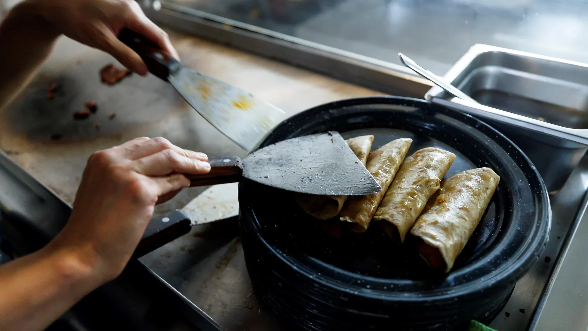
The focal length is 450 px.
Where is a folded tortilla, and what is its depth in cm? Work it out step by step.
Pixel: (454, 215)
Edge pixels: (427, 261), (484, 167)
Size in pixels = √((484 − 427)² + (261 − 167)²) = 110 px
Real size ≈ 10.0 cm
Distance = focal length × real size ÷ size in pixels = 450 × 10.0 ÷ 110 = 40.9 cm
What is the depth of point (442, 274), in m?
0.363
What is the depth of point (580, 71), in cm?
53.4
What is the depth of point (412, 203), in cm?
42.2
